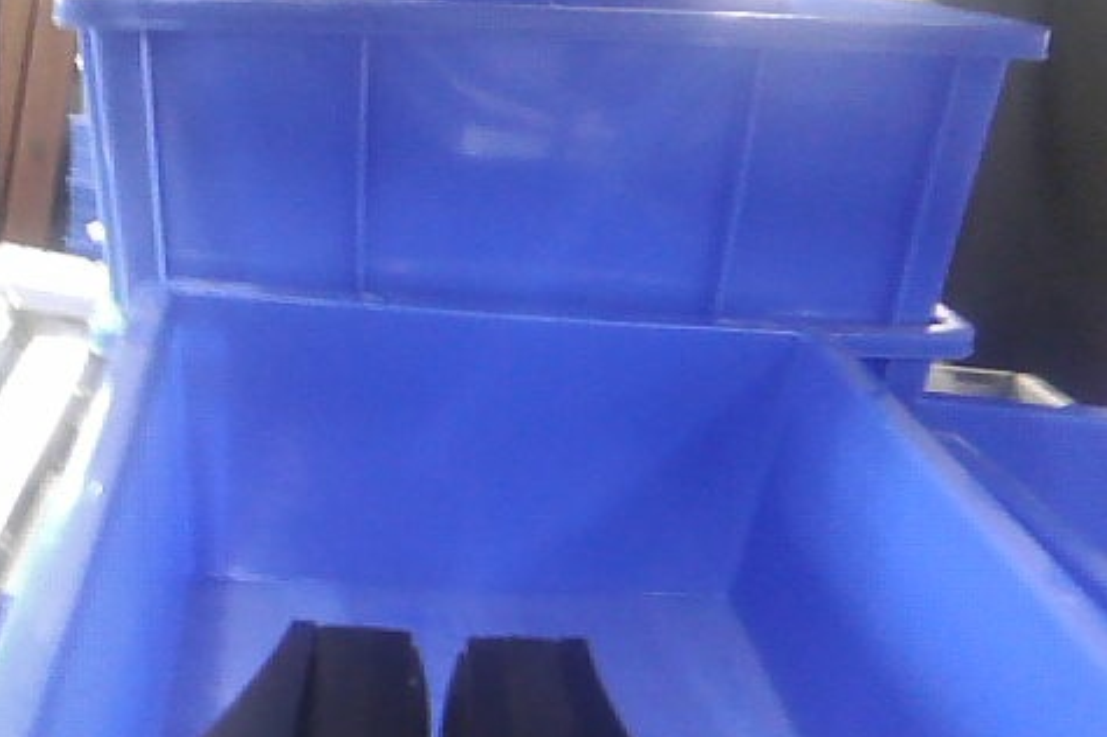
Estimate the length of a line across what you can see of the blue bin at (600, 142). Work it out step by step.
True span ≈ 43.6 cm
Opposite edges: (97, 125), (977, 155)
Span in pixels = √((977 − 97)² + (155 − 125)²) = 881 px
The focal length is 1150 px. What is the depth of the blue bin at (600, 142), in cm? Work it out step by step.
Depth = focal length × true span ÷ span in pixels = 1150 × 43.6 ÷ 881 = 56.9 cm
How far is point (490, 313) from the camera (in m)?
0.575
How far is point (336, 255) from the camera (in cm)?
58.6
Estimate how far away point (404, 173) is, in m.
0.571
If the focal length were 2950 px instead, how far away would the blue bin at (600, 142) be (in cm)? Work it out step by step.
Depth = focal length × true span ÷ span in pixels = 2950 × 43.6 ÷ 881 = 146.0 cm
